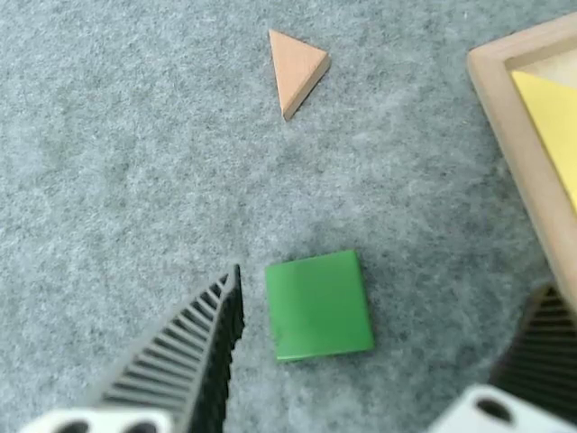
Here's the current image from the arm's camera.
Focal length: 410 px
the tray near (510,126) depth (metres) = 0.14
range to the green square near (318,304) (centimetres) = 15
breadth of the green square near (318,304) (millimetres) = 36
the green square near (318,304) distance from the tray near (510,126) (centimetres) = 9
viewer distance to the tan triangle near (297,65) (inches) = 7
